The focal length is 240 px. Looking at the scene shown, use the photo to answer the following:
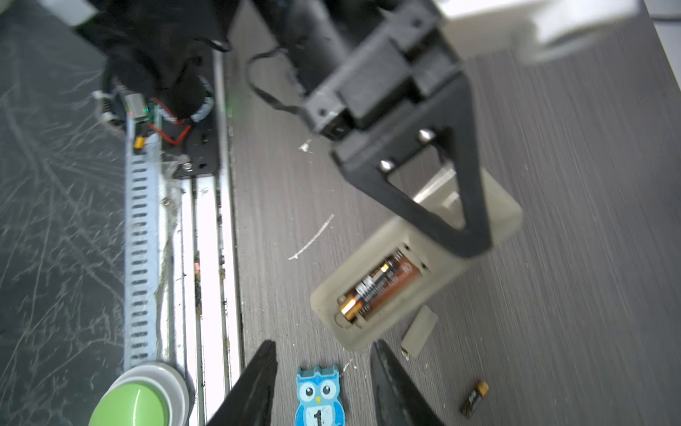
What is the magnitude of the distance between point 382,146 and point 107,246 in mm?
346

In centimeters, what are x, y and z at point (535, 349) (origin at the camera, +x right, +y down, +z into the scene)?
(26.4, 15.6, 29.8)

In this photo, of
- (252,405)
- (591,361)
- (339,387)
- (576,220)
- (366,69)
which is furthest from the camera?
(576,220)

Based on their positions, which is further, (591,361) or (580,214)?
(580,214)

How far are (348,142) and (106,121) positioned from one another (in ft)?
1.198

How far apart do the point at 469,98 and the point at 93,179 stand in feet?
1.342

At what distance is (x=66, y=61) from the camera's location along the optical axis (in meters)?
0.330

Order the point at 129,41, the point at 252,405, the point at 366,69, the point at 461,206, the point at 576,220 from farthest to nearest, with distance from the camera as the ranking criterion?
the point at 576,220
the point at 129,41
the point at 461,206
the point at 366,69
the point at 252,405

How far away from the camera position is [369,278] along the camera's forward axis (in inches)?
5.73

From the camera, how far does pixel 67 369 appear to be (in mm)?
264

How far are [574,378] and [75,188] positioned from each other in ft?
2.167

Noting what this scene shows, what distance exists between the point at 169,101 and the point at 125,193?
4.96 inches

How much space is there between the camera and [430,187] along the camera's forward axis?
0.131 meters

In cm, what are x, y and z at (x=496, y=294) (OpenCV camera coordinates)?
(22.1, 9.5, 30.8)

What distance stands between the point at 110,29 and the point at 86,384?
334 mm

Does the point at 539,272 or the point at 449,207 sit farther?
the point at 539,272

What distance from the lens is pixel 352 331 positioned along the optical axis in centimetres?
15.5

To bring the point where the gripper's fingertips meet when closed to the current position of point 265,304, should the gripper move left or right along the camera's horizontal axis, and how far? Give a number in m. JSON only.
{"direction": "left", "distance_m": 0.072}

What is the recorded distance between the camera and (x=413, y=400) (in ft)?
0.217

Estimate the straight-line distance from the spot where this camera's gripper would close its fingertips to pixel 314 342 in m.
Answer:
0.213

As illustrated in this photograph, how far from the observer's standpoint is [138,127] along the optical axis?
31.2 centimetres

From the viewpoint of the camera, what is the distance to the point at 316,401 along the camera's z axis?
10.16 inches

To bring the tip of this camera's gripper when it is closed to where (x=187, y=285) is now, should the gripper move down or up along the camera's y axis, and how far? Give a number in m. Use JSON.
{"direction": "down", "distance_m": 0.028}

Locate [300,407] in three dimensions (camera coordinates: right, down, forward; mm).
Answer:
(-25, 193, 257)

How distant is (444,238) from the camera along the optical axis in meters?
0.123

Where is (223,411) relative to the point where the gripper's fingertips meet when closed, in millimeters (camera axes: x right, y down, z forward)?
(-25, -3, -32)

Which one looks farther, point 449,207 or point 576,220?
point 576,220
